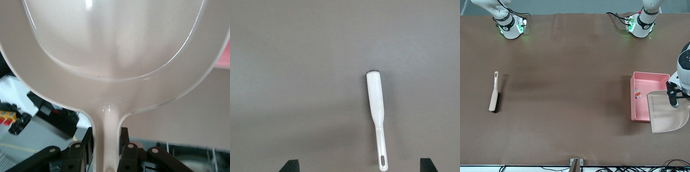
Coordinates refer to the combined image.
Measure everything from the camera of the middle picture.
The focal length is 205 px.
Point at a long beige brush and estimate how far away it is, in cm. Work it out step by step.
Position in the image: (376, 114)
Endpoints: (372, 70), (385, 171)
Apparent span = sqrt((385 - 372)^2 + (171 - 70)^2) = 102 px
Physical span ≈ 28.5 cm
Distance from the camera = focal length * physical span / apparent span = 205 * 28.5 / 102 = 57.3 cm
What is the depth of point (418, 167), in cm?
63.1
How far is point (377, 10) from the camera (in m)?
0.602
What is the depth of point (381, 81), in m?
0.615
